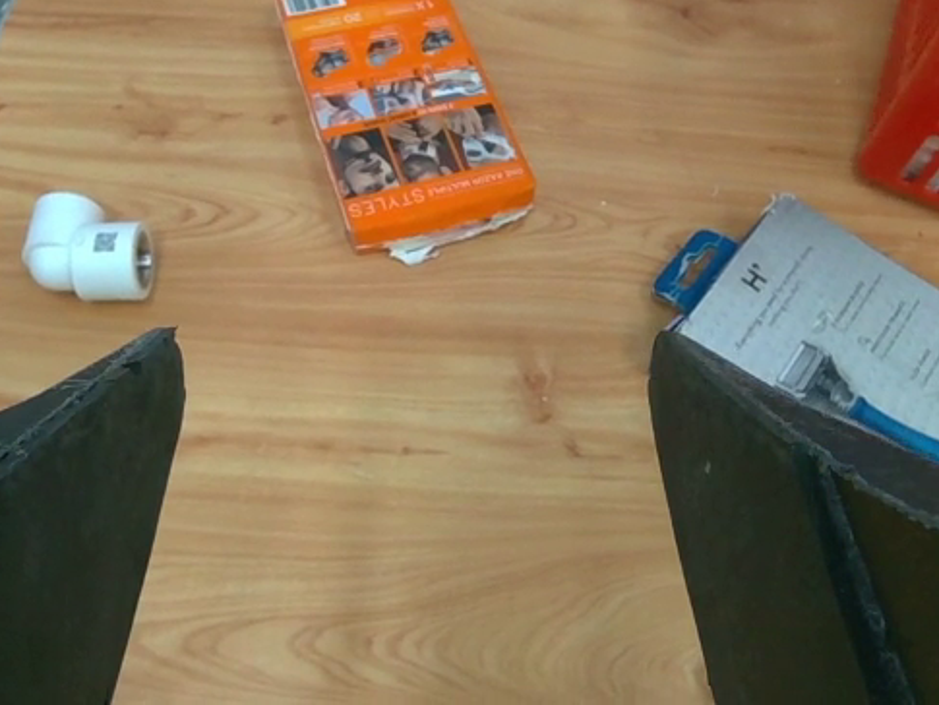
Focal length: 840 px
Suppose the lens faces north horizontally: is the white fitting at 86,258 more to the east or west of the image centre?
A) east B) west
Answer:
B) west
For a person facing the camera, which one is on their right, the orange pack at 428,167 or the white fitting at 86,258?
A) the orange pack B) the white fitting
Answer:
B) the white fitting
